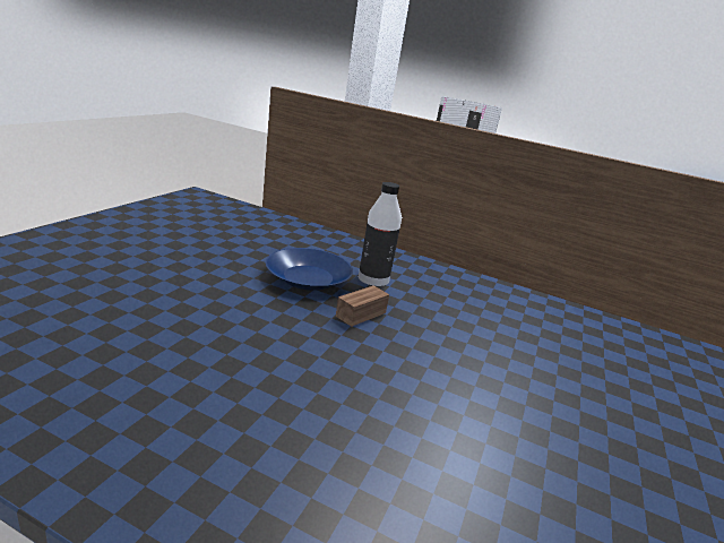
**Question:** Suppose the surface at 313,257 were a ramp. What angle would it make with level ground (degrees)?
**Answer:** Around 36 degrees.

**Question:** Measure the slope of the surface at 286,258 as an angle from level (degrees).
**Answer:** Around 36 degrees.

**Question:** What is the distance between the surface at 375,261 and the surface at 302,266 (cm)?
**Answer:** Around 13.8 cm.

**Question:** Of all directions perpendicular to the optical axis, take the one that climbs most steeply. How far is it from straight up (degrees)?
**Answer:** Around 25 degrees.

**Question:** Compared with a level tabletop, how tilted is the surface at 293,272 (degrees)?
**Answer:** Around 2 degrees.

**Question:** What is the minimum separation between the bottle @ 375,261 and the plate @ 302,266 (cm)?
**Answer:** Around 1.8 cm.

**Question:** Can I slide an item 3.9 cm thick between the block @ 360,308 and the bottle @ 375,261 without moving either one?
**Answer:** Yes.

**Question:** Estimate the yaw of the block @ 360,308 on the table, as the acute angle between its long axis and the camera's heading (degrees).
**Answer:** Around 40 degrees.

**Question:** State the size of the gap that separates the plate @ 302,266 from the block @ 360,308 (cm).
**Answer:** Around 4.7 cm.

